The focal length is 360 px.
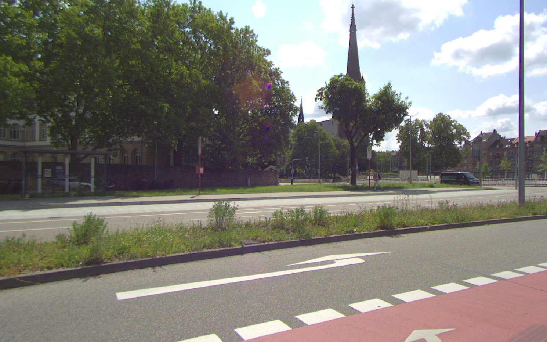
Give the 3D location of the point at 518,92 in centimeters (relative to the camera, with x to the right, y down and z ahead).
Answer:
(943, -291, 1412)

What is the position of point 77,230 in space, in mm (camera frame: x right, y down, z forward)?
(-3528, 1027, 6427)

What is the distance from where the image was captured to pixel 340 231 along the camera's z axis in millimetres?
7841

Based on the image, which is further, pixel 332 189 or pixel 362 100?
pixel 362 100

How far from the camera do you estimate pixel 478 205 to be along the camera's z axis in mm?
12894

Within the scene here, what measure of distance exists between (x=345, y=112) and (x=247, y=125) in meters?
15.7

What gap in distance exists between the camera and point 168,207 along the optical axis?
16.4m

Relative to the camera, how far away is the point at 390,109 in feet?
115

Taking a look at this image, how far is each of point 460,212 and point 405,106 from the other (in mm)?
26044

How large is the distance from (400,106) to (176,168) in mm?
23346

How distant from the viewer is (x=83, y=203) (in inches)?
676

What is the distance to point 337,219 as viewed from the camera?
8897 millimetres

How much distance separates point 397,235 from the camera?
26.9 ft

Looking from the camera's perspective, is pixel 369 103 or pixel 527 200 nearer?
pixel 527 200

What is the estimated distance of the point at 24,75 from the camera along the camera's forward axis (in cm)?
2345

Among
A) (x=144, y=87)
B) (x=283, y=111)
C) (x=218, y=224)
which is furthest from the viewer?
(x=283, y=111)

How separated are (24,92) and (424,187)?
28.6 metres

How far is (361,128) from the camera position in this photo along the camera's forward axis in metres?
36.0

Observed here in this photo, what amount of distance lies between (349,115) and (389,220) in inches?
1096

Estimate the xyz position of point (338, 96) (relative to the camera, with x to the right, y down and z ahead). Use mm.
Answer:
(6472, -7115, 36254)

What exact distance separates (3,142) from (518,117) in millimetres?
67743

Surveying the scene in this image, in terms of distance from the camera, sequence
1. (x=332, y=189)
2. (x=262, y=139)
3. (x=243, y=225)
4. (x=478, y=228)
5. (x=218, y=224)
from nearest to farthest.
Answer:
(x=218, y=224) < (x=243, y=225) < (x=478, y=228) < (x=332, y=189) < (x=262, y=139)

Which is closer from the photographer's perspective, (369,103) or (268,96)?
(369,103)
